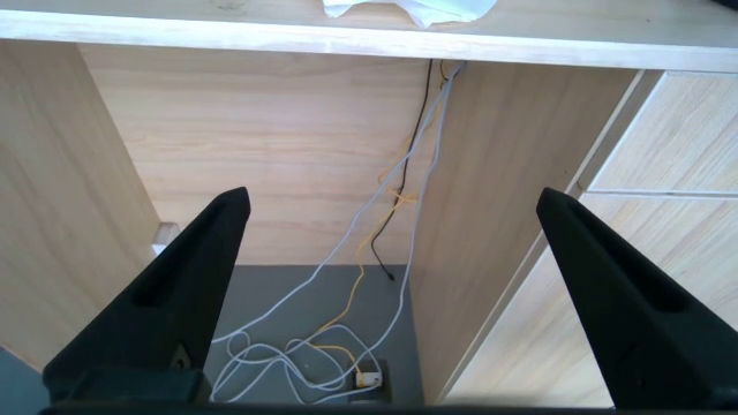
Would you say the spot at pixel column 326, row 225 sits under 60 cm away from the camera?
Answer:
No.
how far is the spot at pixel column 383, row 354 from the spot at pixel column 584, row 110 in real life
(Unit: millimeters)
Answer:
914
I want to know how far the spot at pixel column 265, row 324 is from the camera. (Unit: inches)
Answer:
45.8
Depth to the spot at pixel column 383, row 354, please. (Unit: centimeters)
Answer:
113.1
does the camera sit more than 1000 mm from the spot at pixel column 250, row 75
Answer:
No.
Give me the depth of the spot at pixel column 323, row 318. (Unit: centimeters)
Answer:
118.2
